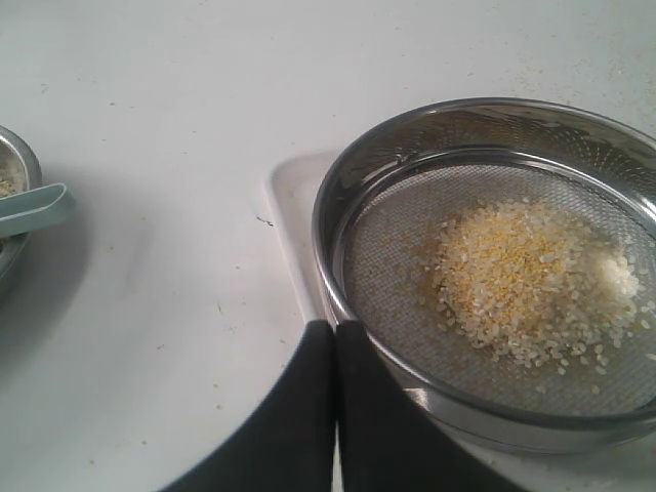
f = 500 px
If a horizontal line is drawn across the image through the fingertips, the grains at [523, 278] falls above it.
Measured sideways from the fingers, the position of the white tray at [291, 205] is 2.5cm left.
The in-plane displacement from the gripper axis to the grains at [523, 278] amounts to 10.5cm right and 5.3cm down.
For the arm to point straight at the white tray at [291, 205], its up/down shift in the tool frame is 3.4cm down.
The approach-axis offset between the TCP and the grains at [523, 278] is 14.6cm.
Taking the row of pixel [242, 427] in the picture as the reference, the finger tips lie above it.
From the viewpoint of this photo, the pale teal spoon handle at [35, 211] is 24.4cm away.
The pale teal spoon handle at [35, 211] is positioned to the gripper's left.
